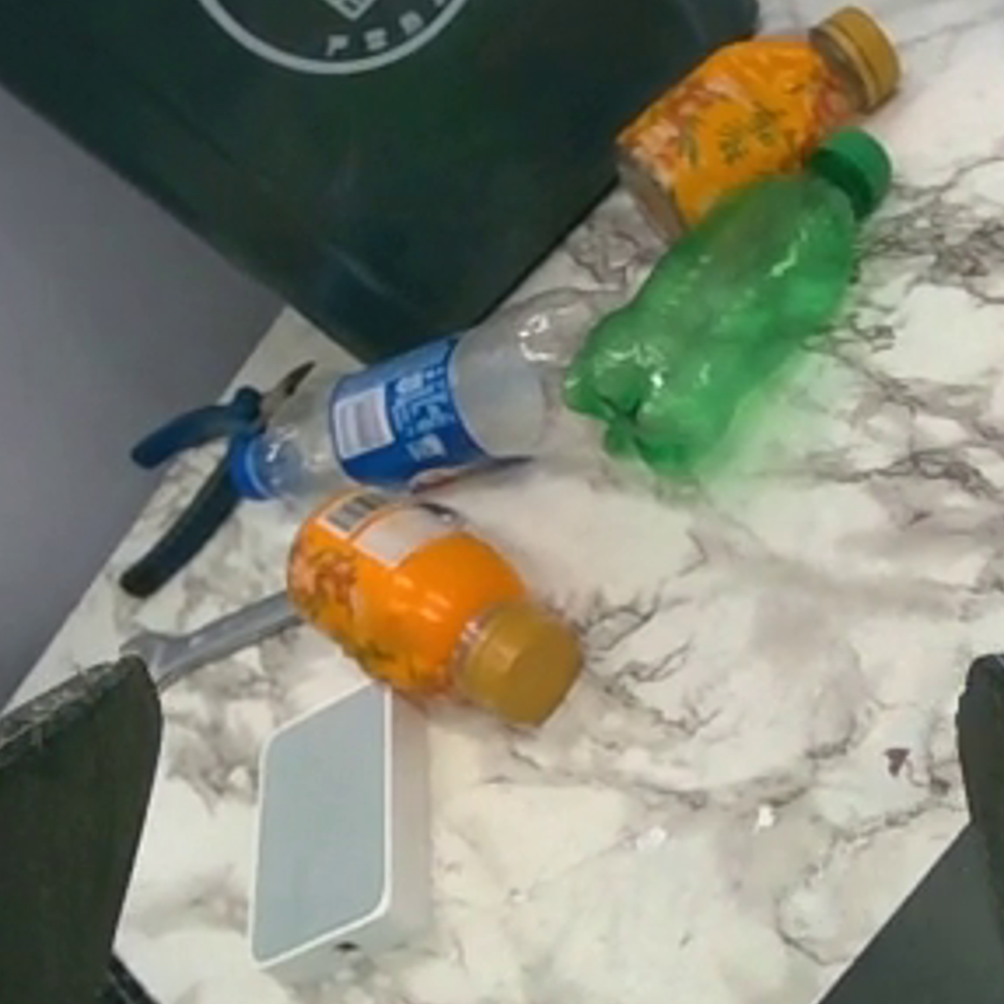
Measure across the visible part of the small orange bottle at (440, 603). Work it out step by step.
True size ≈ 6.4 cm
Edge pixels: (377, 676), (490, 547)
Size in pixels = √((490 − 377)² + (676 − 547)²) = 171 px
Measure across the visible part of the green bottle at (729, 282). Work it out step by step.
True size ≈ 5.7 cm
Edge pixels: (684, 239), (796, 345)
Size in pixels = √((796 − 684)² + (345 − 239)²) = 154 px
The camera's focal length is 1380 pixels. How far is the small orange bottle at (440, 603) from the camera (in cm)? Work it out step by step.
Distance from the camera = focal length × true size ÷ size in pixels = 1380 × 6.4 ÷ 171 = 51.6 cm
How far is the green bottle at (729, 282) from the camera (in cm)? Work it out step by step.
Distance from the camera = focal length × true size ÷ size in pixels = 1380 × 5.7 ÷ 154 = 51.1 cm
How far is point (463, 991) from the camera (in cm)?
45.8
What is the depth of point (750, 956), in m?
0.402
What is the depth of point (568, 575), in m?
0.538
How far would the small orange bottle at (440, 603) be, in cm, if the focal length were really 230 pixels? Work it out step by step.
Distance from the camera = focal length × true size ÷ size in pixels = 230 × 6.4 ÷ 171 = 8.6 cm
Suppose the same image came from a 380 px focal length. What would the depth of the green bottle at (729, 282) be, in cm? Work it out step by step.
Distance from the camera = focal length × true size ÷ size in pixels = 380 × 5.7 ÷ 154 = 14.1 cm
